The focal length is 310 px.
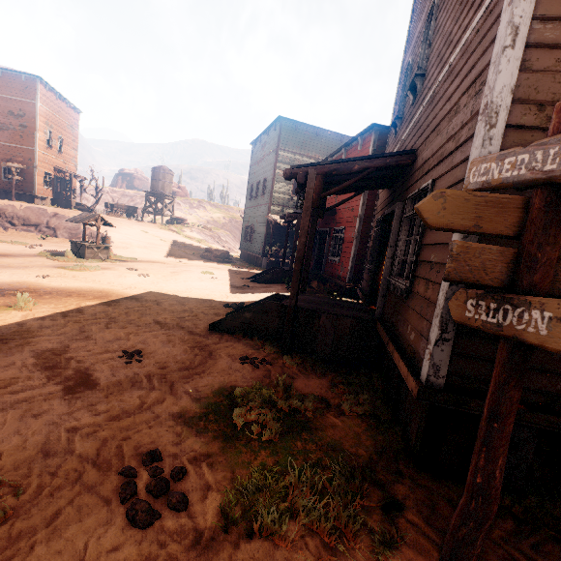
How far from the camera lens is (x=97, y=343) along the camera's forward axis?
5.48 m

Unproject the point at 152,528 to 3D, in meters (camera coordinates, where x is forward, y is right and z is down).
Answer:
(2.29, -0.97, 1.87)

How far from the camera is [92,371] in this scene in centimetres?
451

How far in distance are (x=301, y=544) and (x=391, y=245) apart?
506cm

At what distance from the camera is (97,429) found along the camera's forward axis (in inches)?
129

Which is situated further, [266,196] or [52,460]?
[266,196]

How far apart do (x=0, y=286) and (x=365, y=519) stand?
400 inches

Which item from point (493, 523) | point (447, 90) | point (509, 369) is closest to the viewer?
point (509, 369)

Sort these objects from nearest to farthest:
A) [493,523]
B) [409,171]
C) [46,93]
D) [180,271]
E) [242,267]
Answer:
[493,523], [409,171], [180,271], [242,267], [46,93]

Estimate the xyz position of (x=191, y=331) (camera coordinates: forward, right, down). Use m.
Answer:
(6.93, -2.02, 1.15)

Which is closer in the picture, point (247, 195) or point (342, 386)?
point (342, 386)

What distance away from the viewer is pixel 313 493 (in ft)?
9.10

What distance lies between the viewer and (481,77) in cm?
320

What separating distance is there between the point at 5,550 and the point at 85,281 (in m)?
9.73

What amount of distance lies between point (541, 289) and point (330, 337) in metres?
4.53

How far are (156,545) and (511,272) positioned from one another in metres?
3.08

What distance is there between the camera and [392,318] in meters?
5.21

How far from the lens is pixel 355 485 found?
2860 mm

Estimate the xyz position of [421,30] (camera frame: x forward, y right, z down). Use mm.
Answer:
(7441, 3300, -5868)

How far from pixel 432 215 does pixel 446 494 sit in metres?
2.74

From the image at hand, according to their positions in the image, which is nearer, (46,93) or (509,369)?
(509,369)

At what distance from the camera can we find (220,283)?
13.9m

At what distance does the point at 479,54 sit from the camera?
332 cm
